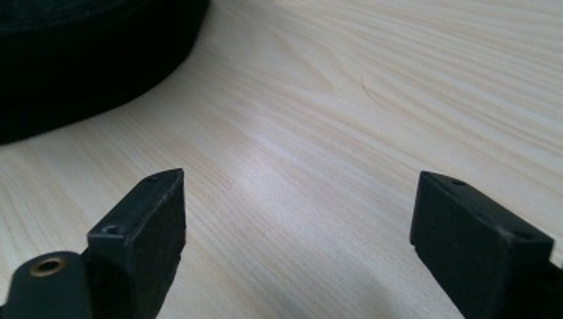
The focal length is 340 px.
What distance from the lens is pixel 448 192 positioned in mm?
84

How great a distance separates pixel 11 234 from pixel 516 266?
18.2 cm

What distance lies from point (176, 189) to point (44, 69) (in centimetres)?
12.7

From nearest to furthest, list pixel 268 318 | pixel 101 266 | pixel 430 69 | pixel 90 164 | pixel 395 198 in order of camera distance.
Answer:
pixel 101 266, pixel 268 318, pixel 395 198, pixel 90 164, pixel 430 69

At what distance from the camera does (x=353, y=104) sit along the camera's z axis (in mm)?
179

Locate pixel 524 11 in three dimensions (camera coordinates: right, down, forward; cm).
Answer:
(14.9, -9.1, 21.7)

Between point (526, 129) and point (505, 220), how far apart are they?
0.372 feet

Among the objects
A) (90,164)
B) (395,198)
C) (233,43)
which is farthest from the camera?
(233,43)

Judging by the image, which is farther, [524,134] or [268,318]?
[524,134]

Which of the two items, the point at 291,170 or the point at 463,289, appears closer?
the point at 463,289

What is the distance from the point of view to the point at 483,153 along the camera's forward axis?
154mm

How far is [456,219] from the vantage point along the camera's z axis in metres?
0.081

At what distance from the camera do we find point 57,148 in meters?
0.174

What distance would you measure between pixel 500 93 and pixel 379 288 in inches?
4.73

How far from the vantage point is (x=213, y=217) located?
0.144 m

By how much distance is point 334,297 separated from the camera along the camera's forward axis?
122mm

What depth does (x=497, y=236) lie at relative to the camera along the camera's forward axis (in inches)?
2.67

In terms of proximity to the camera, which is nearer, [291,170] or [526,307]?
[526,307]

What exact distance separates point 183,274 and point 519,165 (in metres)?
0.146

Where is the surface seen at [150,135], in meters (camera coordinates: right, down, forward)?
(-0.069, -0.012, 0.175)

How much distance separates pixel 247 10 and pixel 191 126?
109 mm

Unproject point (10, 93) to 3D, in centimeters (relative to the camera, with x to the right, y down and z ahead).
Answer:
(-13.8, -3.4, 16.7)

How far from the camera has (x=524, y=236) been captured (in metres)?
0.066
